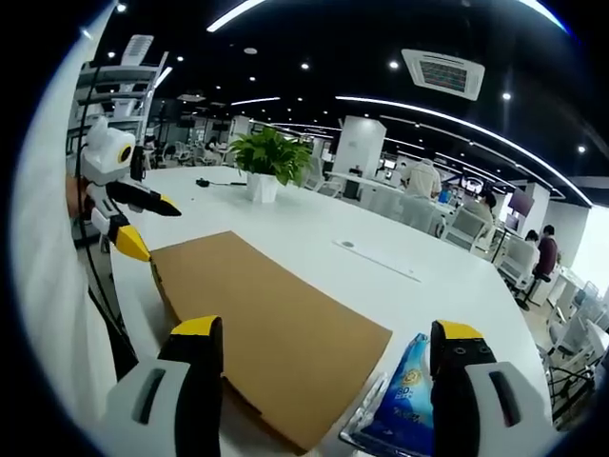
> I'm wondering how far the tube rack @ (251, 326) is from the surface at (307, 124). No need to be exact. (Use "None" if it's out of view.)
None
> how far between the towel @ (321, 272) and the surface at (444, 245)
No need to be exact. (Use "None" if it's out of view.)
None
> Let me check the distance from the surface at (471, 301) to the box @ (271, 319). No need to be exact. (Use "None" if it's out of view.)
56 cm
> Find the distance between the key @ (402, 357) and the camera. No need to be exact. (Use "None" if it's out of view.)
None
